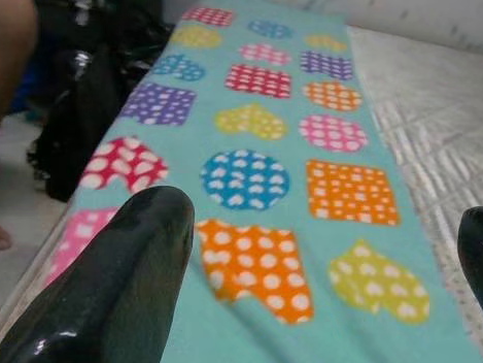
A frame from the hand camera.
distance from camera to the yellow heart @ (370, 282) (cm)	48.6
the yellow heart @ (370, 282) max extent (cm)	12.3
